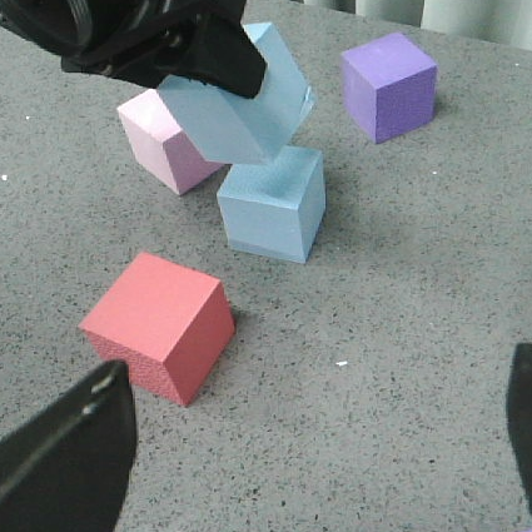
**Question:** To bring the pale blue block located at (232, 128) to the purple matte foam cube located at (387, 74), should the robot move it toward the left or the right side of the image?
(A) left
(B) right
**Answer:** (B) right

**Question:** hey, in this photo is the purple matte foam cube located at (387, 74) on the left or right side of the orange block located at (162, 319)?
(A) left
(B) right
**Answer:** (B) right

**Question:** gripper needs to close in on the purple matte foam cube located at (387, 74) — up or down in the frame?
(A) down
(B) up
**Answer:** (B) up

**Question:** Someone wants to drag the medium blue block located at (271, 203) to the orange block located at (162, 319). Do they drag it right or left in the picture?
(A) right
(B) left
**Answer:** (B) left

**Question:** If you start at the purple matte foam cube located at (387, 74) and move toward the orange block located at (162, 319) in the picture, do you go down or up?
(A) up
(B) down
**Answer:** (B) down

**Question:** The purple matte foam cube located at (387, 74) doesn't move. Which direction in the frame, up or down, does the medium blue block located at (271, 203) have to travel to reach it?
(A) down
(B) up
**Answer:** (B) up

